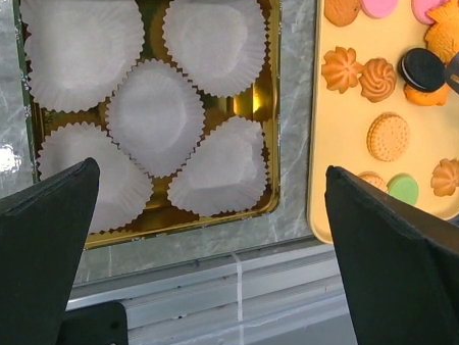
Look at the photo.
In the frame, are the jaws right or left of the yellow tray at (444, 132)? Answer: left
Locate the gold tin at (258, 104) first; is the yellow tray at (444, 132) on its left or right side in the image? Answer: right
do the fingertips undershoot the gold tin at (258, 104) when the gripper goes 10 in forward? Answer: nope
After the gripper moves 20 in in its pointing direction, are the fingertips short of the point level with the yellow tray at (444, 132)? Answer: nope
